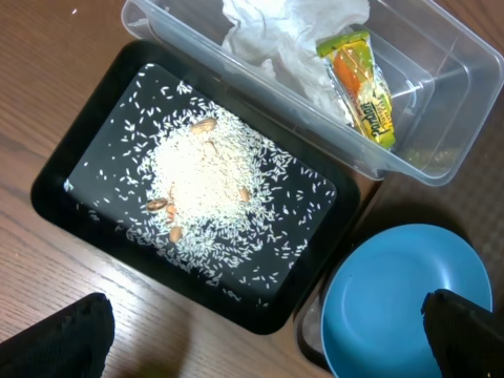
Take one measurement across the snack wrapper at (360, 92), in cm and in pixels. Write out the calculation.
Physical span: about 4.8 cm
Edge pixels: (342, 99), (386, 83)
Apparent span = sqrt((386 - 342)^2 + (99 - 83)^2) = 47 px
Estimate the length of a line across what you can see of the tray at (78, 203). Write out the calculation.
Physical span: about 29.5 cm
Edge pixels: (79, 114), (323, 266)
Apparent span = sqrt((323 - 79)^2 + (266 - 114)^2) = 287 px
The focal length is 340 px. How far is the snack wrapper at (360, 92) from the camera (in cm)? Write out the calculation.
Depth = focal length * physical span / apparent span = 340 * 4.8 / 47 = 34.7 cm
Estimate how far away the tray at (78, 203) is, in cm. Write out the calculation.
Depth = focal length * physical span / apparent span = 340 * 29.5 / 287 = 34.9 cm
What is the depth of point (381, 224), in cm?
39.9
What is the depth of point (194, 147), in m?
0.35
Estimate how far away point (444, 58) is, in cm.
33.3
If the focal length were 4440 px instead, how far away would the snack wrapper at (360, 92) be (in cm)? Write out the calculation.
Depth = focal length * physical span / apparent span = 4440 * 4.8 / 47 = 453.4 cm
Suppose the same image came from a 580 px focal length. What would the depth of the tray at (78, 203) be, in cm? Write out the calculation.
Depth = focal length * physical span / apparent span = 580 * 29.5 / 287 = 59.6 cm
